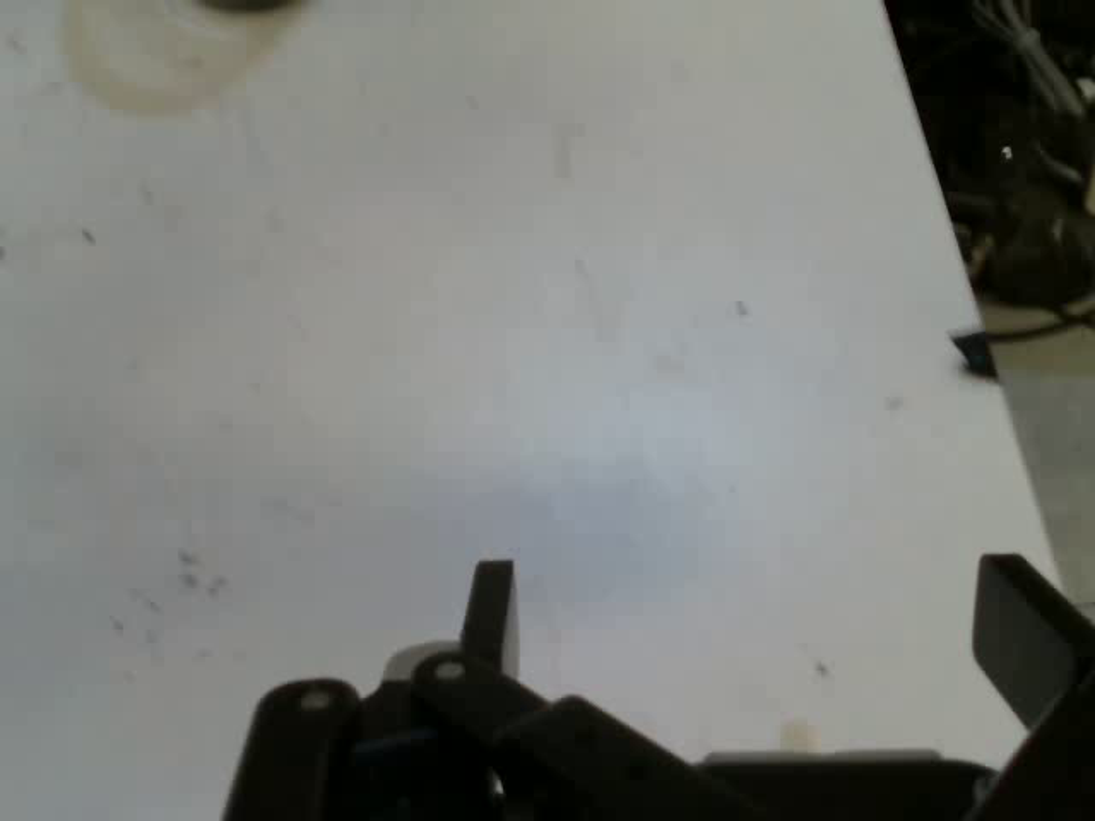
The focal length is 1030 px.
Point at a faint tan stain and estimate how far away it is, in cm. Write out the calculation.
Position in the image: (153, 59)
Opposite edges: (65, 57), (262, 57)
Span in pixels = 262 - 65 = 197 px
Actual span ≈ 6.4 cm
Distance = focal length × actual span / span in pixels = 1030 × 6.4 / 197 = 33.5 cm
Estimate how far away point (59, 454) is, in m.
0.307
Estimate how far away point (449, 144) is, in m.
0.334
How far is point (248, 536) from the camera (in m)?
0.301
